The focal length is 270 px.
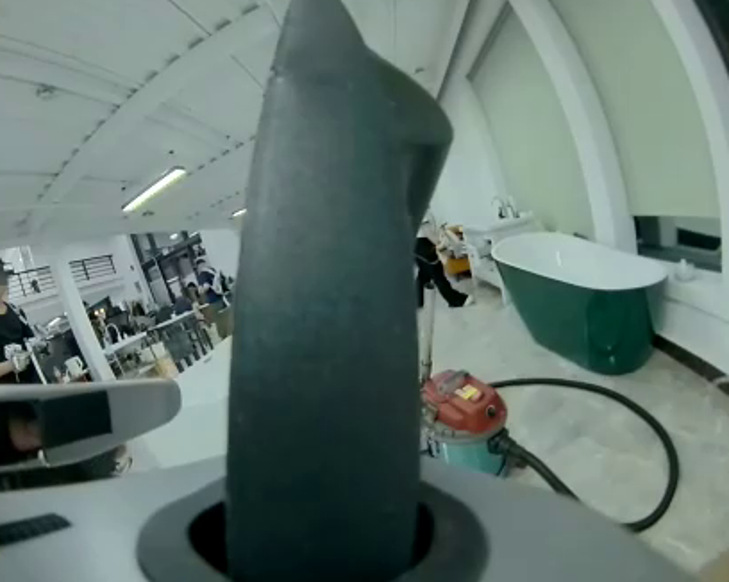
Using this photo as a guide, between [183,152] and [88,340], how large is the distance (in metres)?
2.956

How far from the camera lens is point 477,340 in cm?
211.5

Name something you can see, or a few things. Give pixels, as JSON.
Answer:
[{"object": "green bathtub", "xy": [586, 291]}, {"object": "nozzle", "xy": [331, 291]}]

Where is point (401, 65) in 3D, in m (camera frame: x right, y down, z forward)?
(0.530, -2.758, 2.808)

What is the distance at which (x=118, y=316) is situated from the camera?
3.453m

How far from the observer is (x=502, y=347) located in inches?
74.38

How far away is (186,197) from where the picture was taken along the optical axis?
4182 mm

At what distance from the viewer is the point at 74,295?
2486 millimetres

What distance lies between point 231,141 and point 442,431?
399.5 centimetres

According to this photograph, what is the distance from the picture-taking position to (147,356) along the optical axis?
344.1cm

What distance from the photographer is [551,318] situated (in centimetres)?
152.9

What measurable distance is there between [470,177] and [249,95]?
10.057 feet

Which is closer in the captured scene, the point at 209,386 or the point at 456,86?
the point at 209,386

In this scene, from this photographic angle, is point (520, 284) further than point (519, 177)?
No

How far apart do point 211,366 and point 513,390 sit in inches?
74.71

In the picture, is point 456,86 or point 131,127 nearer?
point 131,127

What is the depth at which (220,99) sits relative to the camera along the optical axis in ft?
7.227

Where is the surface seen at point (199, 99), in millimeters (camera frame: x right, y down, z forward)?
(-1552, -1943, 2046)
